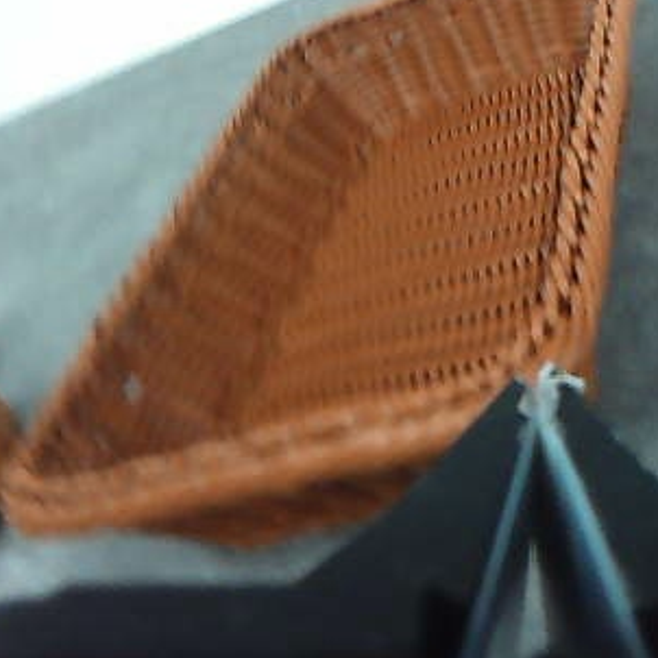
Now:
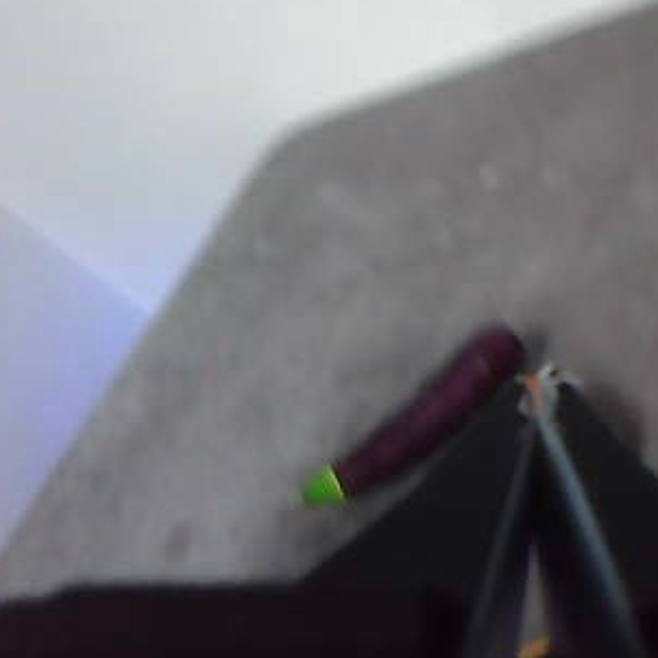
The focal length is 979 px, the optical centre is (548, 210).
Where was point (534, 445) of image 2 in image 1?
on the gripper
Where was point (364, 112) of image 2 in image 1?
out of view
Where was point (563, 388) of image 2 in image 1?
on the gripper
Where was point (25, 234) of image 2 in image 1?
out of view
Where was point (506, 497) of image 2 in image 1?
on the gripper
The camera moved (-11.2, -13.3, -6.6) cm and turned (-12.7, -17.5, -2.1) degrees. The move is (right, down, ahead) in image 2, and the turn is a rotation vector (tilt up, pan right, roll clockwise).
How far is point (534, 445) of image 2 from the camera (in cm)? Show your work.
Same point in image 1: it moves with the camera, so can't triangulate
Depth ≈ 11.0 cm
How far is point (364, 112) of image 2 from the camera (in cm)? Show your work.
Same point in image 1: out of view, so can't triangulate
Depth ≈ 101.4 cm
